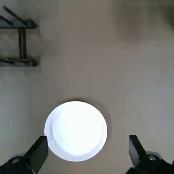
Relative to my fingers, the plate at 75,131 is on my left.
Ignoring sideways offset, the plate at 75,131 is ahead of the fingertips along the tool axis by 0.264 m.
